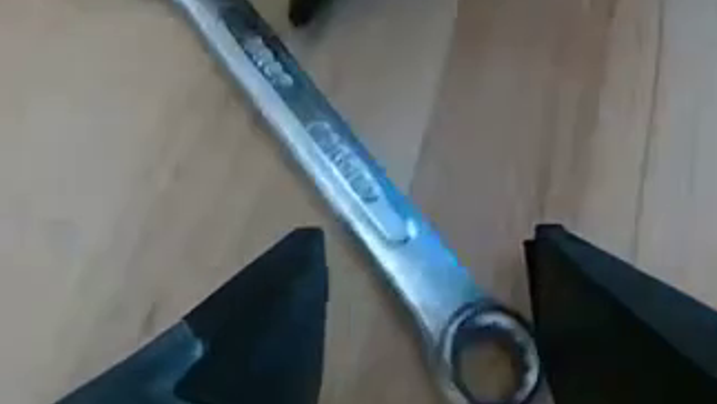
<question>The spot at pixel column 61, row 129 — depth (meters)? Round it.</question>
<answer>0.12</answer>
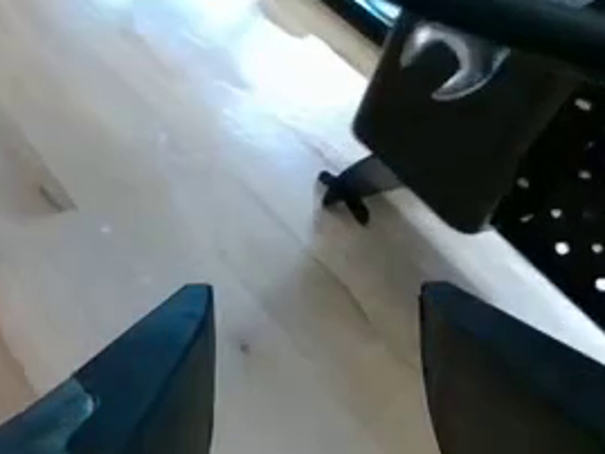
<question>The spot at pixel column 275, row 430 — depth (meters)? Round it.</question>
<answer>0.26</answer>
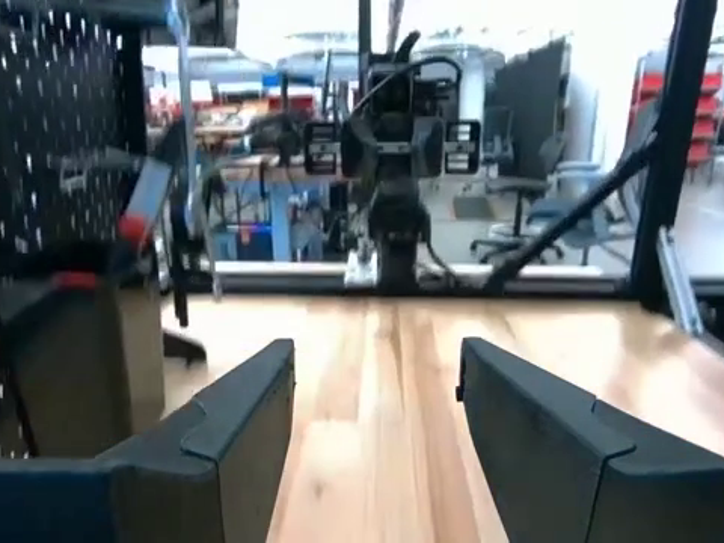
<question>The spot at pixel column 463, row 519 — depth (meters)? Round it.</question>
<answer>0.34</answer>
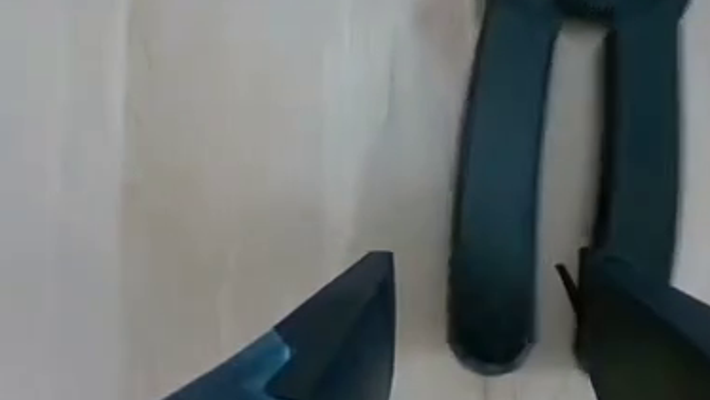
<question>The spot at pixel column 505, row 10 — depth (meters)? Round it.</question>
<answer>0.14</answer>
